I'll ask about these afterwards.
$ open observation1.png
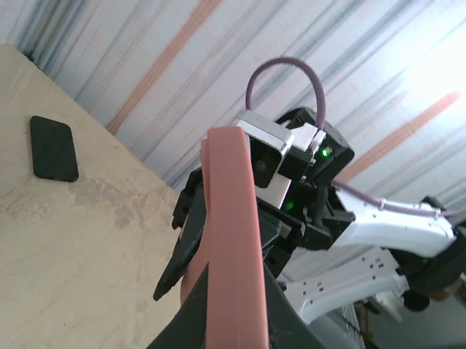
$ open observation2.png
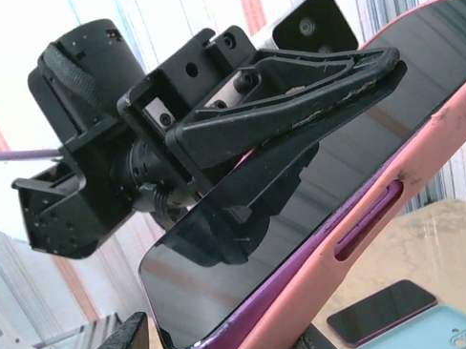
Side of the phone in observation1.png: left.
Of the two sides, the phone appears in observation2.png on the right.
